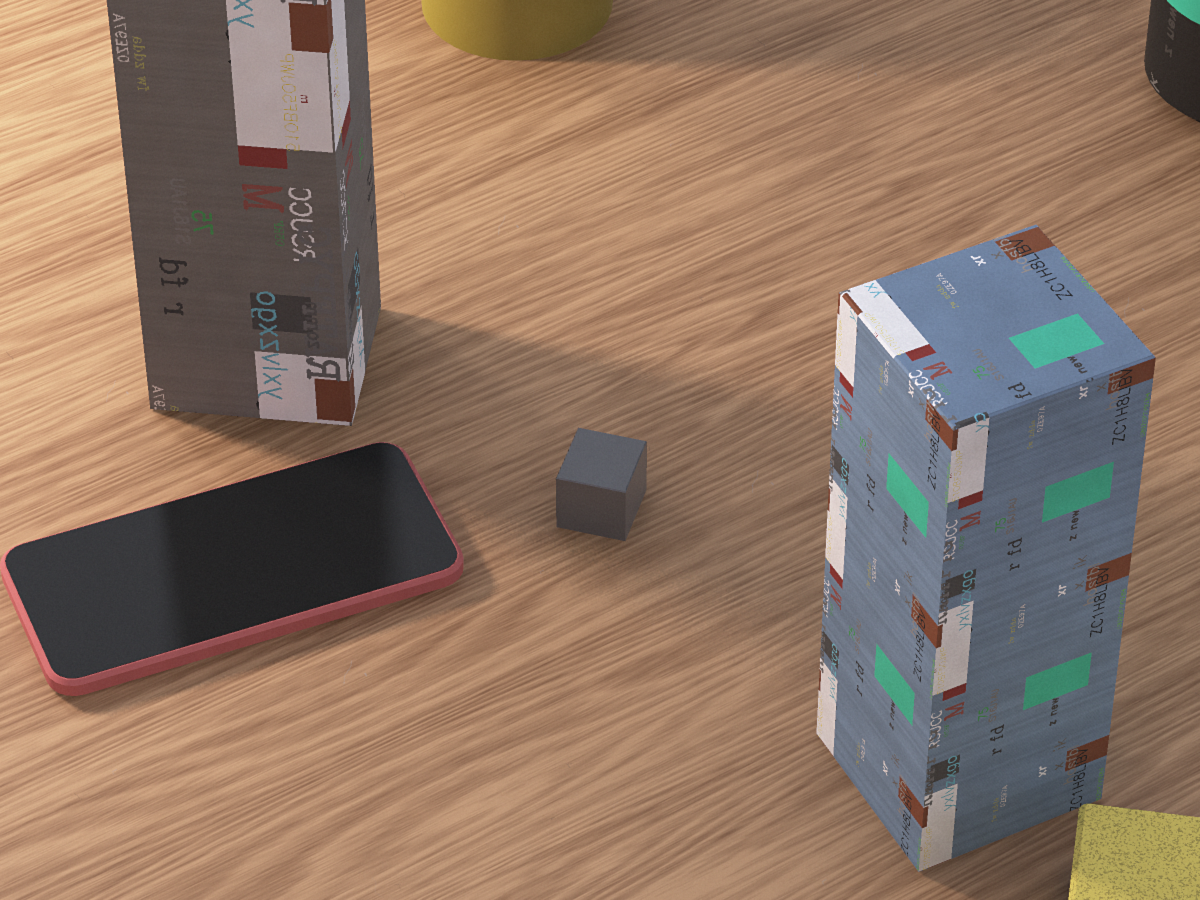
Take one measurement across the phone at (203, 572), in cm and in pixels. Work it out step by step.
Real span: about 15.2 cm
Opposite edges: (23, 627), (435, 504)
Apparent span = sqrt((435 - 23)^2 + (627 - 504)^2) = 430 px
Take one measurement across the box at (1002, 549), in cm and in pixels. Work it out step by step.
Real span: about 9.9 cm
Opposite edges: (826, 540), (1130, 556)
Apparent span = sqrt((1130 - 826)^2 + (556 - 540)^2) = 304 px
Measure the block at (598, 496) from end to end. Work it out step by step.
Real span: about 3.6 cm
Opposite edges: (591, 533), (611, 434)
Apparent span = sqrt((611 - 591)^2 + (533 - 434)^2) = 101 px
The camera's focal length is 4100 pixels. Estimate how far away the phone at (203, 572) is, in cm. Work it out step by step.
Distance = focal length * real span / apparent span = 4100 * 15.2 / 430 = 144.9 cm
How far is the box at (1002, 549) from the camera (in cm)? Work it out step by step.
Distance = focal length * real span / apparent span = 4100 * 9.9 / 304 = 133.5 cm
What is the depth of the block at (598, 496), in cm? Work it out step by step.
Distance = focal length * real span / apparent span = 4100 * 3.6 / 101 = 146.1 cm
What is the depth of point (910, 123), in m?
1.62
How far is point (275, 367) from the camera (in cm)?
148.0
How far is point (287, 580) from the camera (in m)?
1.43
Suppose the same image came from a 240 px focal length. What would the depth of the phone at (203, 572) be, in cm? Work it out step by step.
Distance = focal length * real span / apparent span = 240 * 15.2 / 430 = 8.5 cm
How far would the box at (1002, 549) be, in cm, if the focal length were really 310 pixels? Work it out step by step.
Distance = focal length * real span / apparent span = 310 * 9.9 / 304 = 10.1 cm
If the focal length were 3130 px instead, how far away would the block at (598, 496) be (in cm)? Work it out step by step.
Distance = focal length * real span / apparent span = 3130 * 3.6 / 101 = 111.6 cm
